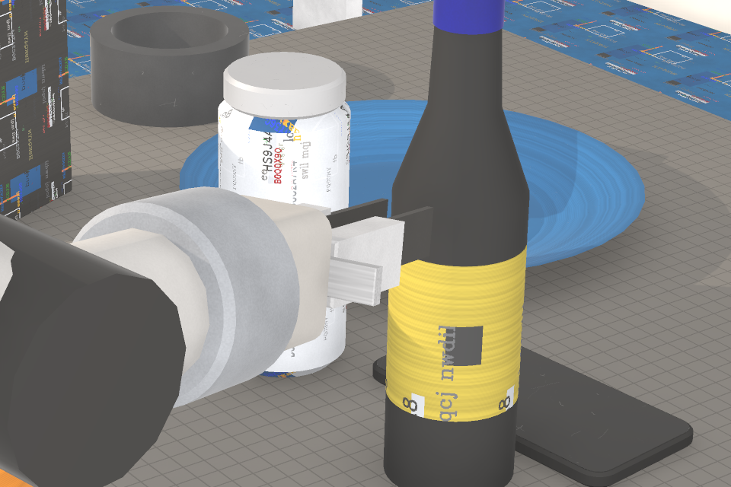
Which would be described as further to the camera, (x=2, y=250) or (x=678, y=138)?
(x=678, y=138)

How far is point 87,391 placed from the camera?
0.674 meters

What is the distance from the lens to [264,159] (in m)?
1.049

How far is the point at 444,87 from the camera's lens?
935 millimetres

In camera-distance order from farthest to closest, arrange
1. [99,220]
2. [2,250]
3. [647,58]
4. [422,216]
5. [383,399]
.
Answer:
[647,58]
[383,399]
[422,216]
[99,220]
[2,250]

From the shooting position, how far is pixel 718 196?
1.331 meters

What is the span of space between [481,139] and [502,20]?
0.051 m

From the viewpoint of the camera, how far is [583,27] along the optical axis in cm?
425.8

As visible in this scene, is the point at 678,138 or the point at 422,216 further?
the point at 678,138

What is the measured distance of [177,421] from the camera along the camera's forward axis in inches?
41.63

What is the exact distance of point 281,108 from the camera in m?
1.041

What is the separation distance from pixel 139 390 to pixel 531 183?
2.178 ft

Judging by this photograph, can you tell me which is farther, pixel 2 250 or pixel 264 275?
pixel 264 275

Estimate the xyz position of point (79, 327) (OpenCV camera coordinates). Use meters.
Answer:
(-0.085, 0.025, 0.663)

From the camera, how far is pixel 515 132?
1372 millimetres

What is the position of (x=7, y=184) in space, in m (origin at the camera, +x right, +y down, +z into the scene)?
(-0.202, -0.033, 1.257)

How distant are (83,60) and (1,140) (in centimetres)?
279.9

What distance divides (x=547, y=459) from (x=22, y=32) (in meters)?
0.411

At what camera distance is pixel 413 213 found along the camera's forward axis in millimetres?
913

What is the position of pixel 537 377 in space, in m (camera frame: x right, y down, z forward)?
(0.084, 0.066, 1.090)

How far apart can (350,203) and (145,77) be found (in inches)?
7.34

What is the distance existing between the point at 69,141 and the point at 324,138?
294 millimetres

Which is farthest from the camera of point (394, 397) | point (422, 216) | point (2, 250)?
point (394, 397)
